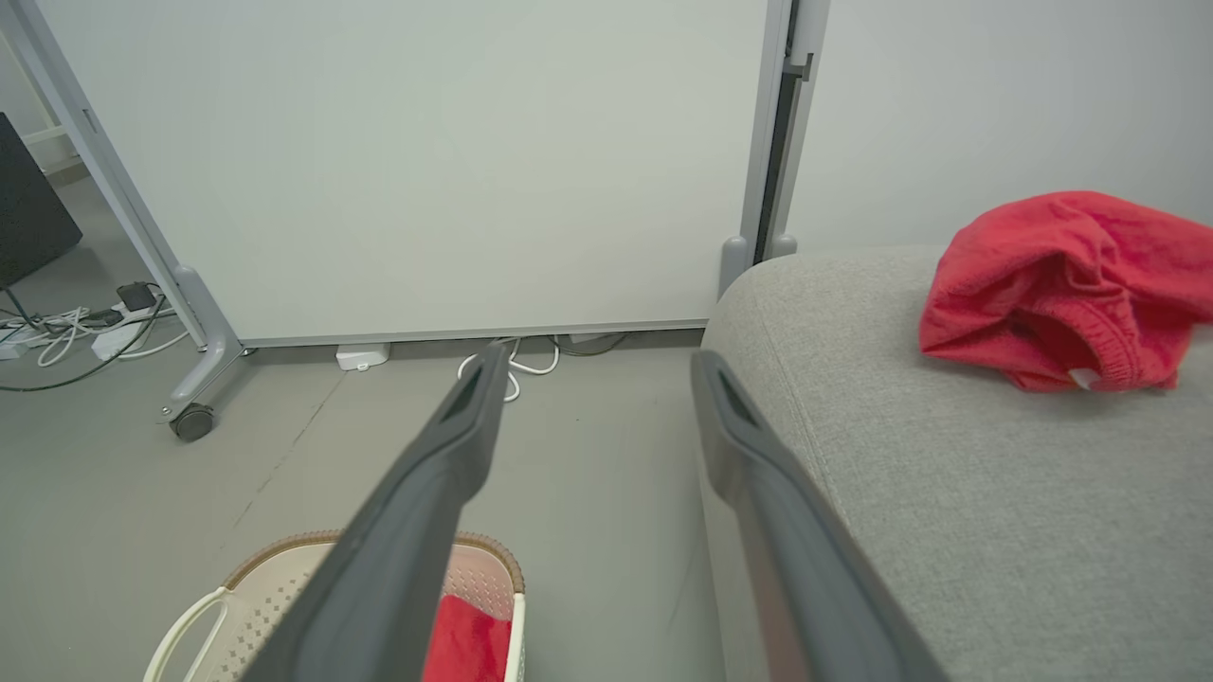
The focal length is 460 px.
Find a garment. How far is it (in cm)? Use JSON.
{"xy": [1061, 285], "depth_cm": 24.1}
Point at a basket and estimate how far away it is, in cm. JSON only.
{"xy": [246, 596], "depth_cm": 42.5}
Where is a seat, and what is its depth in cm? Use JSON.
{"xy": [949, 493], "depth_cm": 23.3}
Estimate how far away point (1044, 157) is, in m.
0.662
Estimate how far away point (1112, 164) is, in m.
0.664
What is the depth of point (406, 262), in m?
0.782
